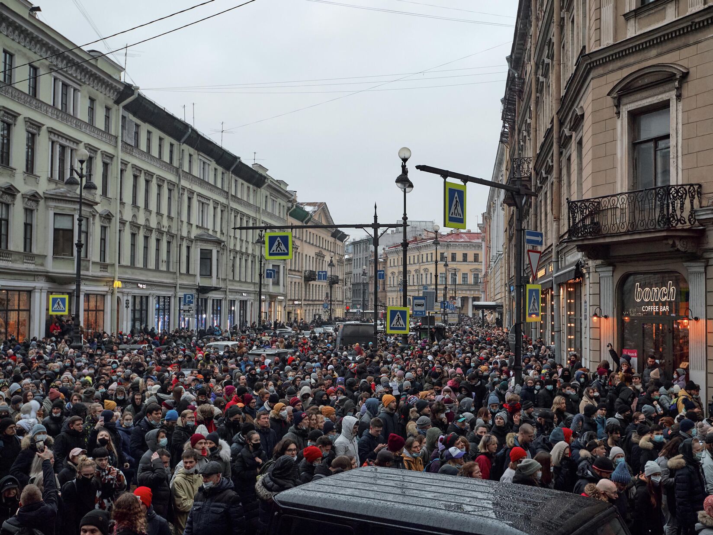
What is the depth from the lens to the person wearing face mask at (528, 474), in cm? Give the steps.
Opposite edges: (515, 471), (540, 474)
True size across the view: about 27.6 cm
Size in the image = sqrt((540 - 515)^2 + (474 - 471)^2) = 25 px
Focal length: about 690 px
Distance from the camera = focal length * true size / size in the image = 690 * 27.6 / 25 = 761.8 cm
